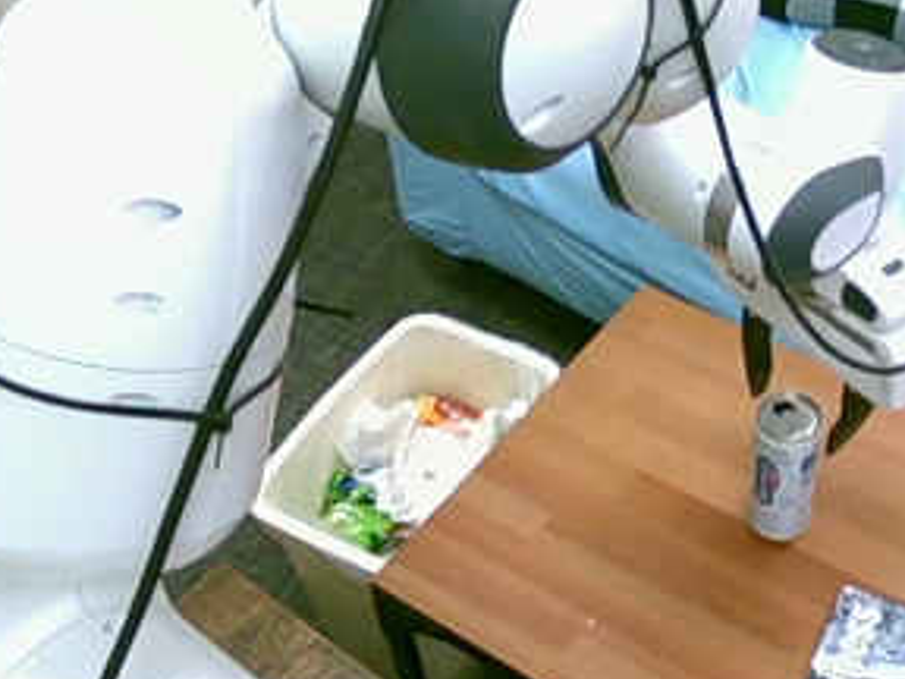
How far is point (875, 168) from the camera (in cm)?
78.0
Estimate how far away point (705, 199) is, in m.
0.775
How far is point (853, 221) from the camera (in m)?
0.779
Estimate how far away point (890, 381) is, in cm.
88.7
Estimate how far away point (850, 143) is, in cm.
77.1
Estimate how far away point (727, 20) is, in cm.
55.6
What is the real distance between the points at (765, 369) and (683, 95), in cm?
48.2
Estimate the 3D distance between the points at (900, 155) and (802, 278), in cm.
11.3
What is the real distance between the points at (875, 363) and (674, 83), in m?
0.388
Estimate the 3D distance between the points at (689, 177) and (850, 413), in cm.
27.1
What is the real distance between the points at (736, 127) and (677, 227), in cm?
7.5
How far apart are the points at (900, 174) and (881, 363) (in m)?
0.139
